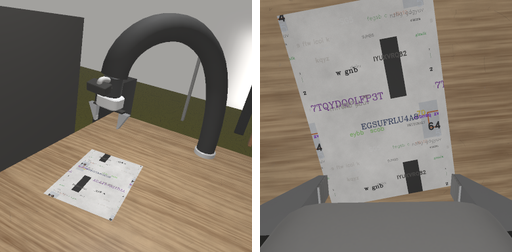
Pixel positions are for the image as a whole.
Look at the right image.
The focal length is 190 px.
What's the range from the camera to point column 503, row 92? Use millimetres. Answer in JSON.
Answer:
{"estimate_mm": 287}
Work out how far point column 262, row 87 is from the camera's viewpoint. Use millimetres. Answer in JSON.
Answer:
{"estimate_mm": 288}
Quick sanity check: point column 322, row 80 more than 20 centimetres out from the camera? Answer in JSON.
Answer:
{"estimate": true}
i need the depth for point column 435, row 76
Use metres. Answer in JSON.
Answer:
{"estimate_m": 0.282}
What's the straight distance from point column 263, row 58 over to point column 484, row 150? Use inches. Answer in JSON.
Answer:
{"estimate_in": 14.0}
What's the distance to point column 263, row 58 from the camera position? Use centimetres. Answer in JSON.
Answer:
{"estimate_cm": 28.0}
